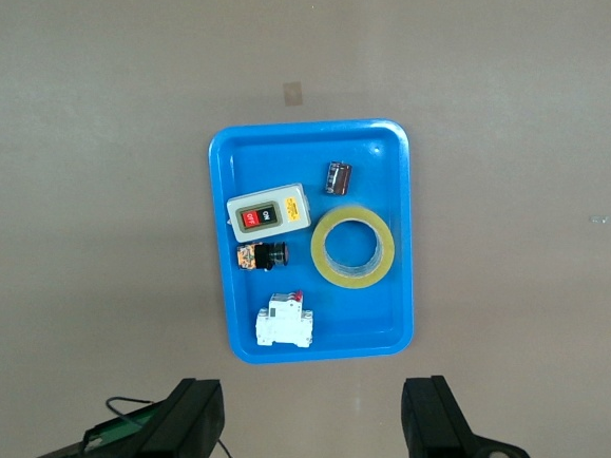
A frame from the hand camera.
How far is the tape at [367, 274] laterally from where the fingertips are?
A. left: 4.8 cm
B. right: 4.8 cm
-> B
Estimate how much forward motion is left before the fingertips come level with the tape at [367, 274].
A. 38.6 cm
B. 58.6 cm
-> A
